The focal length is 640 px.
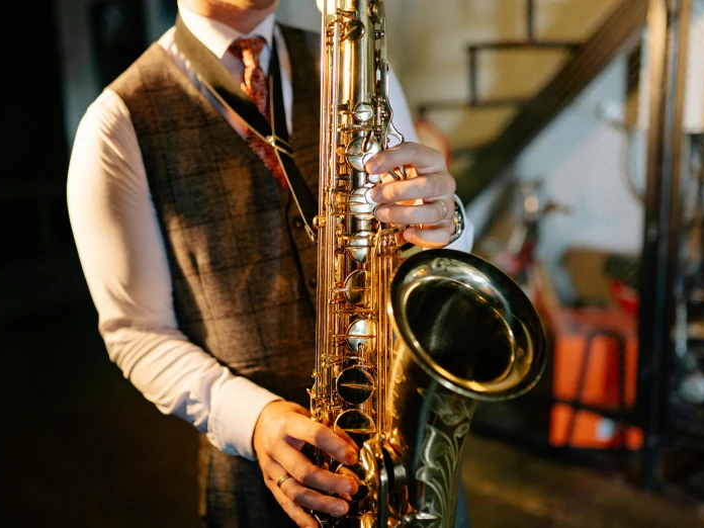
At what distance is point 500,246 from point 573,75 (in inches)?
47.1

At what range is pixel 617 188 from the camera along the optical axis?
11.7ft

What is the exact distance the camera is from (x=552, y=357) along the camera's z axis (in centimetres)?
330

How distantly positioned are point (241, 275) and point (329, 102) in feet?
1.29

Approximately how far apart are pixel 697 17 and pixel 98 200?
3.08 meters

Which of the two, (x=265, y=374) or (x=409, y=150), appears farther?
(x=265, y=374)

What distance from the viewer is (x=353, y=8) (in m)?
1.21

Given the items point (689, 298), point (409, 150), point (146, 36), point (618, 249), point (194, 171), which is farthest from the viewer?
point (146, 36)

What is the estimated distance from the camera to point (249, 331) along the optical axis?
4.37 ft

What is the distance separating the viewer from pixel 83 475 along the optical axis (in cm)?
323

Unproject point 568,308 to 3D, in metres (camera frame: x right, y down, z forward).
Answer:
(1.26, 0.26, 3.74)

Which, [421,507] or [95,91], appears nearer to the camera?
[421,507]

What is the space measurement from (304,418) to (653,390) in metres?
2.33

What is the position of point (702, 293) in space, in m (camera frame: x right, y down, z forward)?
(1.59, 0.14, 2.94)

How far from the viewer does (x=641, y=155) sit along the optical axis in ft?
11.5

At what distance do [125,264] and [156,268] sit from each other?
0.20 feet

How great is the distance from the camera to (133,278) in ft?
4.11

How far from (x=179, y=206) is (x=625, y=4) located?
2.37 meters

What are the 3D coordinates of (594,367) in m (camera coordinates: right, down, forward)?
(1.21, 0.52, 3.21)

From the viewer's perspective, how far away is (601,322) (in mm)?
3275

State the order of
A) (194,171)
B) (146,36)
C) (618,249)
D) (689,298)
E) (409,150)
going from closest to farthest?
1. (409,150)
2. (194,171)
3. (689,298)
4. (618,249)
5. (146,36)

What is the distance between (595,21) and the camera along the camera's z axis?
3.75 meters
